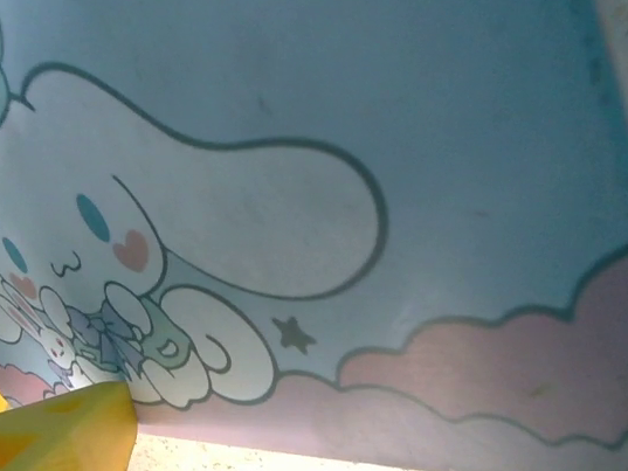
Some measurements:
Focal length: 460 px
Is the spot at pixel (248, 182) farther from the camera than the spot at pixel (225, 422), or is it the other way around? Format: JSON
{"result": "spot at pixel (225, 422)"}
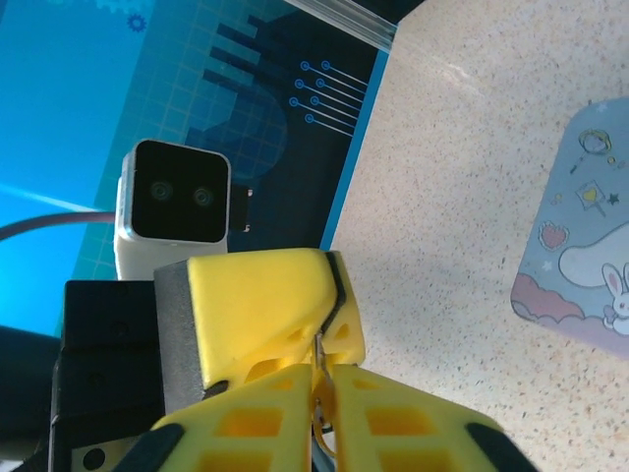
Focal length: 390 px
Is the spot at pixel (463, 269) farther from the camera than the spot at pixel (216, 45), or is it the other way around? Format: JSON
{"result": "spot at pixel (216, 45)"}
